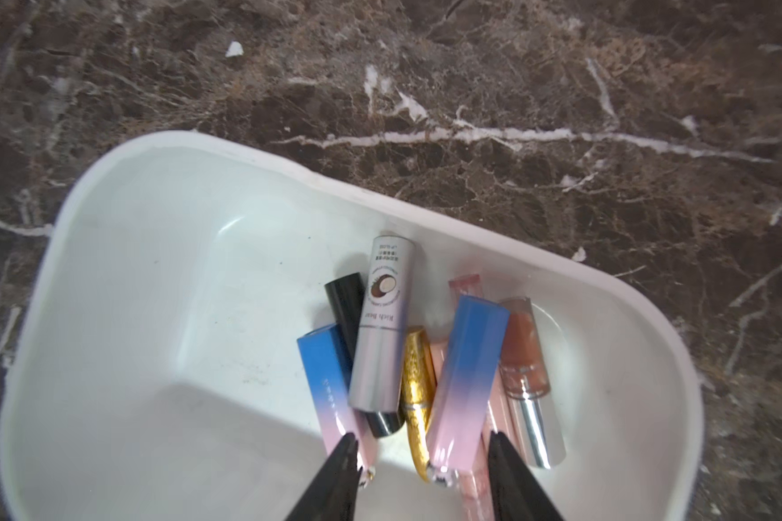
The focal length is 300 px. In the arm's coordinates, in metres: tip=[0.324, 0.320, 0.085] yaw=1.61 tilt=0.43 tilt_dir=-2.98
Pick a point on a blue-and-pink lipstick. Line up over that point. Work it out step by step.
Blue-and-pink lipstick: at (465, 375)
Where the gripper would land: (430, 354)
Offset right in the image ≈ 0.016 m
Offset up in the image ≈ -0.001 m
Image right, in the arm's axes = (cos(yaw), sin(yaw)) = (cos(1.61), sin(1.61)) = (-0.039, 0.999)
Image up, in the arm's axes = (-sin(yaw), cos(yaw)) = (-0.999, -0.039)
Move = offset right × image right + offset up × image up = 0.016 × (-0.039, 0.999) + (-0.001) × (-0.999, -0.039) = (0.000, 0.016) m
New position = tip + move = (0.324, 0.320) + (0.000, 0.016) = (0.324, 0.336) m
Length of the move = √(0.000² + 0.016²) = 0.016 m
Already lined up (within 0.02 m)? 0.016 < 0.02, so yes
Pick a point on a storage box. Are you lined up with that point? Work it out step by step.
Storage box: at (182, 140)
Where the gripper would land: (430, 354)
Offset right in the image ≈ -0.092 m
Offset up in the image ≈ 0.089 m
Image right, in the arm's axes = (cos(yaw), sin(yaw)) = (cos(1.61), sin(1.61)) = (-0.039, 0.999)
Image up, in the arm's axes = (-sin(yaw), cos(yaw)) = (-0.999, -0.039)
Move = offset right × image right + offset up × image up = -0.092 × (-0.039, 0.999) + 0.089 × (-0.999, -0.039) = (-0.085, -0.095) m
New position = tip + move = (0.324, 0.320) + (-0.085, -0.095) = (0.239, 0.225) m
Length of the move = √((-0.085)² + (-0.095)²) = 0.127 m
Lined up (within 0.02 m)? 0.127 ≥ 0.02, so no
